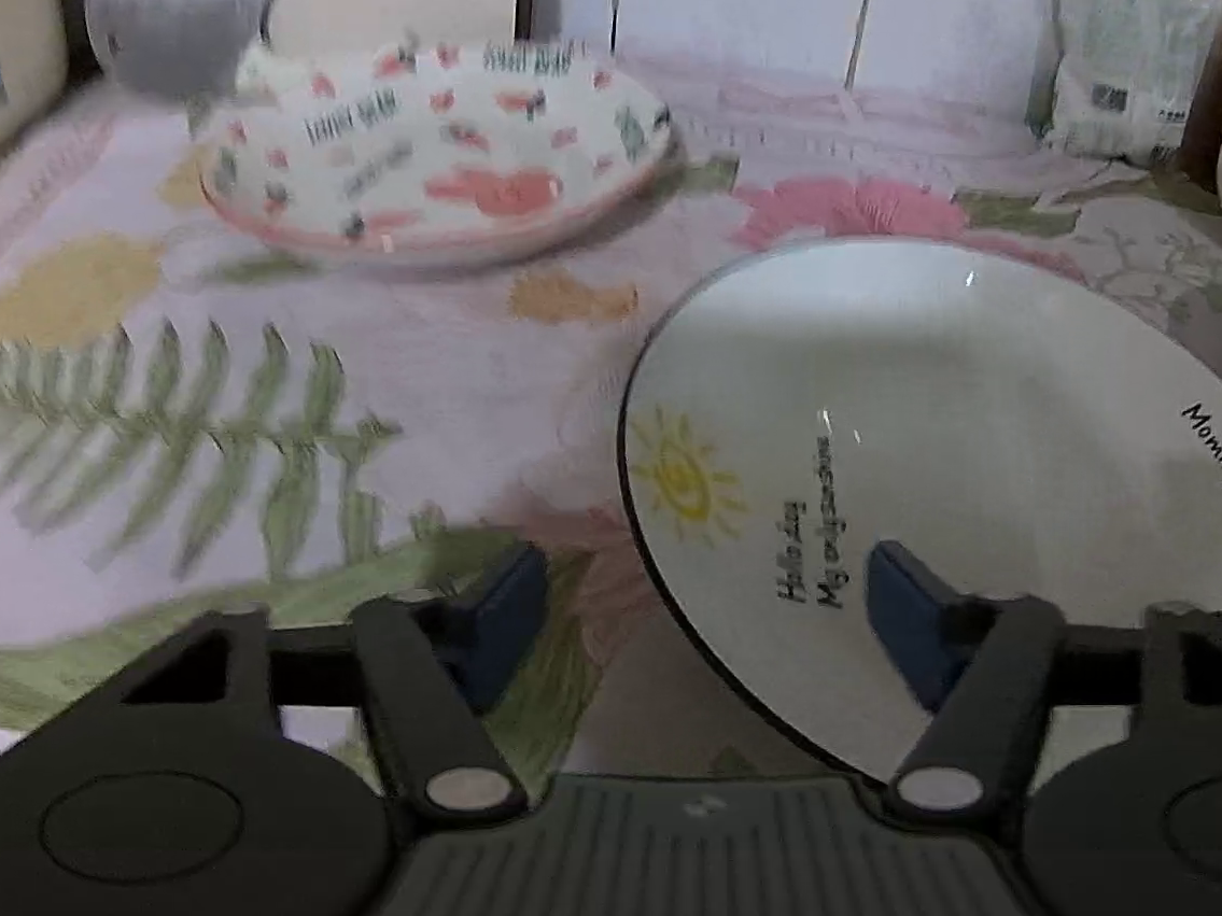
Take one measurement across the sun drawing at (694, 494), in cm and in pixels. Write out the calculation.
Physical size ≈ 3.5 cm
Edges: (637, 421), (727, 536)
Size in the image = √((727 - 637)² + (536 - 421)²) = 146 px
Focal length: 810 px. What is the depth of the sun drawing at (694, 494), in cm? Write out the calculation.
Distance from the camera = focal length × physical size / size in the image = 810 × 3.5 / 146 = 19.4 cm
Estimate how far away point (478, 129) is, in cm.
36.3
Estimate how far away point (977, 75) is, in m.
0.476
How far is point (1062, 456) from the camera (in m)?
0.239
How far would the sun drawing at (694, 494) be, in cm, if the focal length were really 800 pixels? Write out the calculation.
Distance from the camera = focal length × physical size / size in the image = 800 × 3.5 / 146 = 19.2 cm
